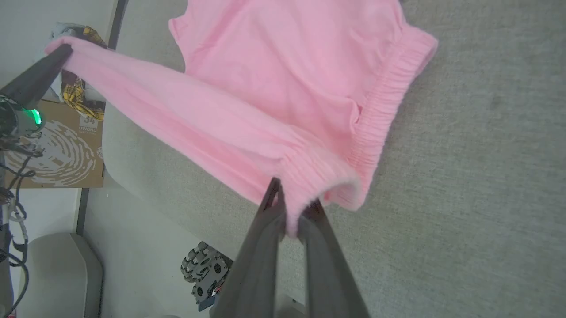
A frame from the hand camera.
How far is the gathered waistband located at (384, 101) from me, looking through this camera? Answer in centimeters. approximately 14.0 cm
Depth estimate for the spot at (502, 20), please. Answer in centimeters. approximately 12.0 cm
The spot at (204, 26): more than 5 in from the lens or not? yes
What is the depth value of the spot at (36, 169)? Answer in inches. approximately 46.8 in
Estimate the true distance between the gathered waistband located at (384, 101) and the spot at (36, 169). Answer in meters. approximately 1.815 m
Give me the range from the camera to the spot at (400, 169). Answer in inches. approximately 5.8 in
